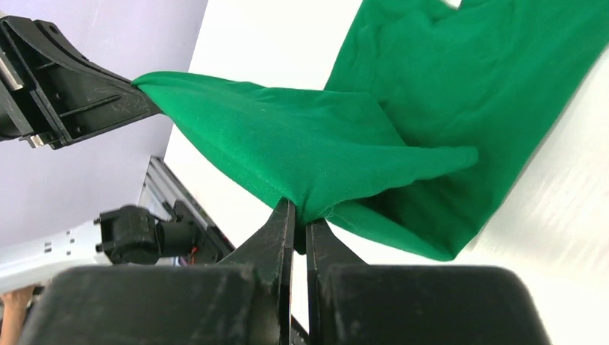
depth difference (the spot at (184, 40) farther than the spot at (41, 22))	470 millimeters
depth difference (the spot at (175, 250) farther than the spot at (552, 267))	324 millimeters
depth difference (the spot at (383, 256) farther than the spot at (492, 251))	67 millimeters
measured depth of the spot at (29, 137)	255 millimeters
